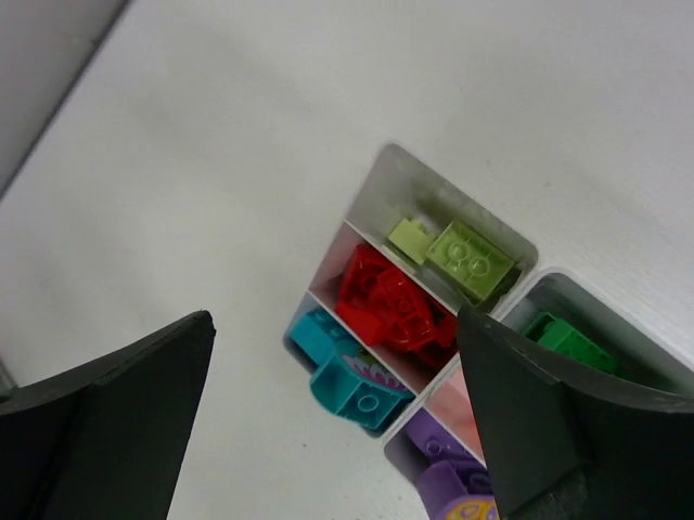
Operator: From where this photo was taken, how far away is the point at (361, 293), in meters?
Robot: approximately 0.268 m
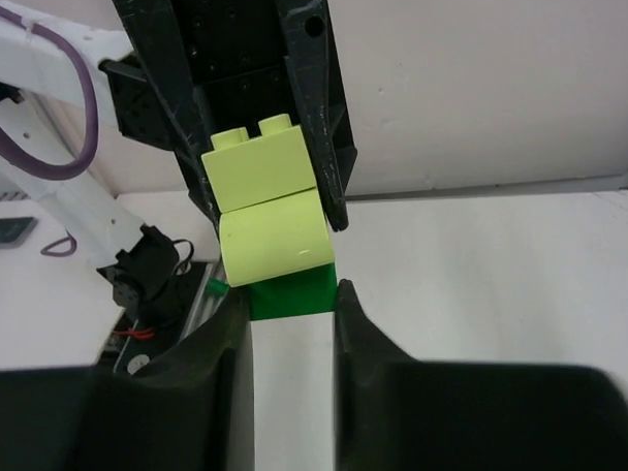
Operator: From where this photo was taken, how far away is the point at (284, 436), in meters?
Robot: approximately 0.445 m
